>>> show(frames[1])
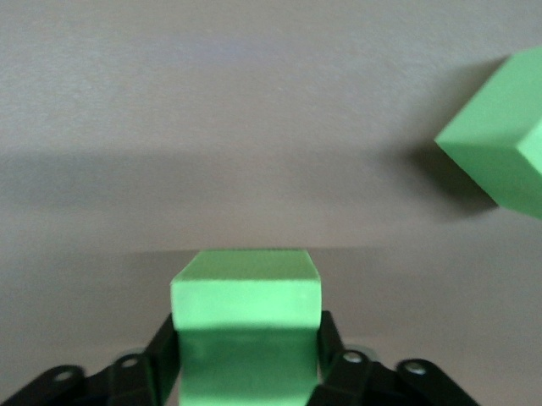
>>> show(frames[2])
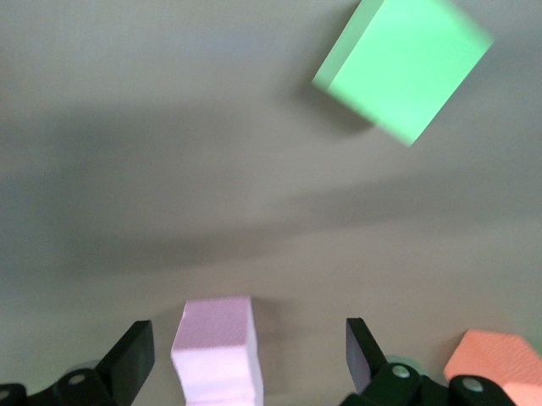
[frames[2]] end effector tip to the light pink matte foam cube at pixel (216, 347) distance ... 0.110 m
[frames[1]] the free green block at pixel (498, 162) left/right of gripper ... Right
